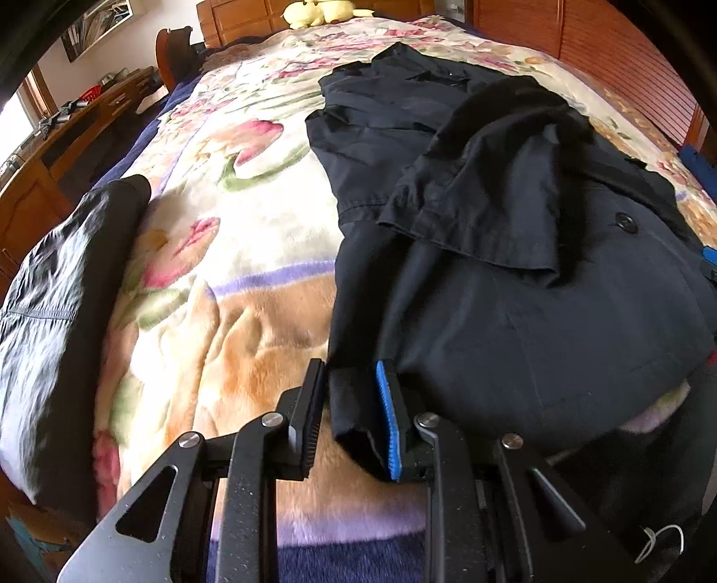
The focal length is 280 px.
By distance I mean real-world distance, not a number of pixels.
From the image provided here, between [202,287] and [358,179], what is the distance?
14.5 cm

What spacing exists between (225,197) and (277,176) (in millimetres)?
55

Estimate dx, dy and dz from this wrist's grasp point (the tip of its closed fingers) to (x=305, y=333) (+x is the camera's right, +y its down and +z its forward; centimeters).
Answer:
(-2.5, -1.8, 1.8)

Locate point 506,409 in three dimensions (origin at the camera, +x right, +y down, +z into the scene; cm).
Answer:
(6.8, 4.7, 10.0)

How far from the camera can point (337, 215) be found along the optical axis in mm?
199

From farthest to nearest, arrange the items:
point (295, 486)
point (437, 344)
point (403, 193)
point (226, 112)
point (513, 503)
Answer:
point (226, 112), point (403, 193), point (437, 344), point (295, 486), point (513, 503)

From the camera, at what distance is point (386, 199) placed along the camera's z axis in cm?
18.3

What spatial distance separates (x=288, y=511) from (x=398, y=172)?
0.229m

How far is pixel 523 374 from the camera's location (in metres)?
0.107

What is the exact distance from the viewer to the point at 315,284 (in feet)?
0.553

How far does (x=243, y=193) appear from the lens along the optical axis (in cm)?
23.4

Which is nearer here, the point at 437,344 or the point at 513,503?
the point at 513,503

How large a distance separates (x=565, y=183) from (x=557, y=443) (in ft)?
0.529

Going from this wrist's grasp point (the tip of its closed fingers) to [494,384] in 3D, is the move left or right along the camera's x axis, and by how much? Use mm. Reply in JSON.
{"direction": "right", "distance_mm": 64}

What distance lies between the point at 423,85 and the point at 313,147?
214mm

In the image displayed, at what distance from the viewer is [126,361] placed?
0.149 metres

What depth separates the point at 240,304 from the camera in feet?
0.538

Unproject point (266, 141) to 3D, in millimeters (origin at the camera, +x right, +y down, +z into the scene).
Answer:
(-104, -196, 284)

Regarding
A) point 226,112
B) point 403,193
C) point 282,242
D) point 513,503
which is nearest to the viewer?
point 513,503

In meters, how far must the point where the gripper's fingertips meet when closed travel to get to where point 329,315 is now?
0.039

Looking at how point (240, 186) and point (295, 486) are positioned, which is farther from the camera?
point (240, 186)

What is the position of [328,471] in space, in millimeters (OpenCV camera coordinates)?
(-10, 69, 97)

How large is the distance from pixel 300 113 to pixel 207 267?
0.897 ft

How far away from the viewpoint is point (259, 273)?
0.178m

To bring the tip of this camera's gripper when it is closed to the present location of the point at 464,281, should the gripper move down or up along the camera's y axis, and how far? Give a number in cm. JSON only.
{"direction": "up", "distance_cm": 4.6}

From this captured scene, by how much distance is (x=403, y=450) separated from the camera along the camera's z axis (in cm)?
6.6

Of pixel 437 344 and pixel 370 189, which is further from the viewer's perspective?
pixel 370 189
